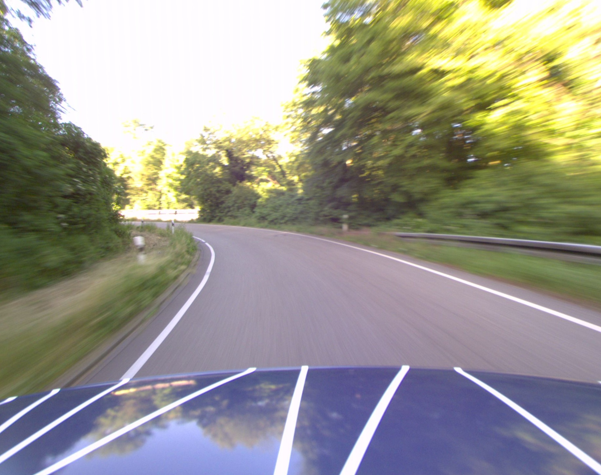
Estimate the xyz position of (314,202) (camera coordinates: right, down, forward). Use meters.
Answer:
(1.03, -2.60, 21.30)

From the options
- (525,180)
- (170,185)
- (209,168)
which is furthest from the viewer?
(170,185)

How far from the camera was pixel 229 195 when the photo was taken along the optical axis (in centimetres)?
3555

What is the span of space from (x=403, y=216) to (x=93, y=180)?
14167 mm

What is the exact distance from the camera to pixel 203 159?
36.4 m

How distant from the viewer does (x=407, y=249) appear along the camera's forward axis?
31.1ft

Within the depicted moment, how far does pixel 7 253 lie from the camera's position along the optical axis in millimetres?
6842

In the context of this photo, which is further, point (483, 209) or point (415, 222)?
point (415, 222)

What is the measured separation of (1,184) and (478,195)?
1251cm

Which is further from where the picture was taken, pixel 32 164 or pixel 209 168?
pixel 209 168

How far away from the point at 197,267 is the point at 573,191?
10.2 meters

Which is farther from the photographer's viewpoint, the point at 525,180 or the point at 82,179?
the point at 82,179

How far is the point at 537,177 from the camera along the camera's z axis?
27.0 ft

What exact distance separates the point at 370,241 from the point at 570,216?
6040 mm

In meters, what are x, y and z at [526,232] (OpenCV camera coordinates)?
(5.91, -0.13, 7.67)

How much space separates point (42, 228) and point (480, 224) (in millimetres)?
13115

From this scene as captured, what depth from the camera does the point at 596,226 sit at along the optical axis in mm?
6169

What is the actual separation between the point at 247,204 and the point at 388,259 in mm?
23137

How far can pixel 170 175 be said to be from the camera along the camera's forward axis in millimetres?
78881

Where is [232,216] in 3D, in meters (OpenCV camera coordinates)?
(-7.64, -2.50, 33.78)

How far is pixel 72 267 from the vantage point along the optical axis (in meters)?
10.3

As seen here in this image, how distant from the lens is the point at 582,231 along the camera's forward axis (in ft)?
22.2

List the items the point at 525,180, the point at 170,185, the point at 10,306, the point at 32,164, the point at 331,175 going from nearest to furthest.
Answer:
the point at 10,306 → the point at 32,164 → the point at 525,180 → the point at 331,175 → the point at 170,185
